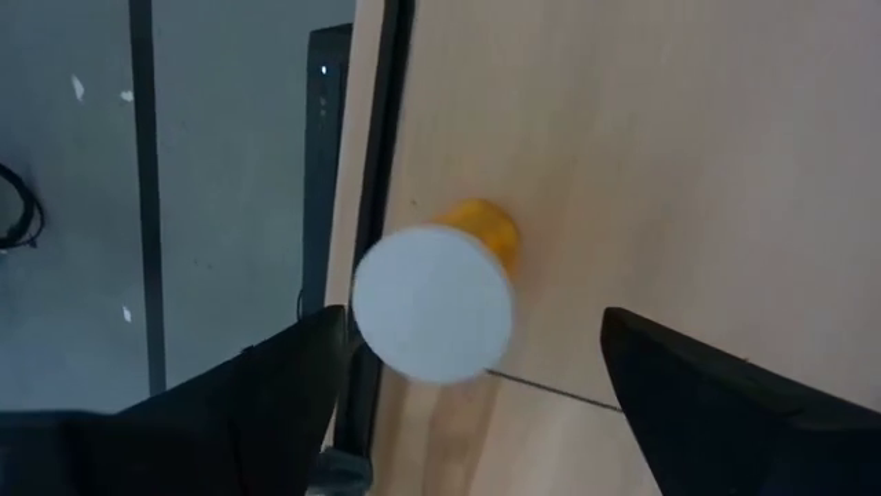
Give the depth of the white cap near column 432, row 294 relative to the camera. Round it.
approximately 12cm

For alignment with the white cap near column 432, row 294, is a rightward move of the end effector required? Return a boolean.
false

